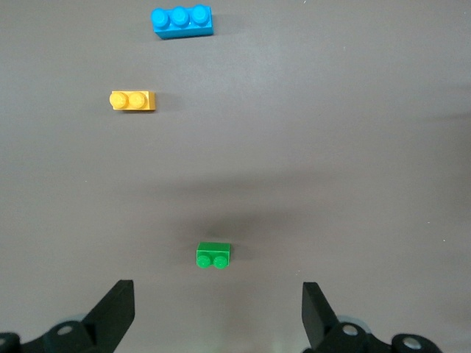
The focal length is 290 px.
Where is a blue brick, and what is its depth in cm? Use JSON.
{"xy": [181, 21], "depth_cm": 43.7}
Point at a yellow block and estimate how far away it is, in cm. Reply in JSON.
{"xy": [133, 101], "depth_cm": 46.9}
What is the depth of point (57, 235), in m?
0.574
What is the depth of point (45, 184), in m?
0.550
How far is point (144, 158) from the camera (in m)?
0.538
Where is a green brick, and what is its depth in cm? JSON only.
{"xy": [213, 254], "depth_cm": 53.7}
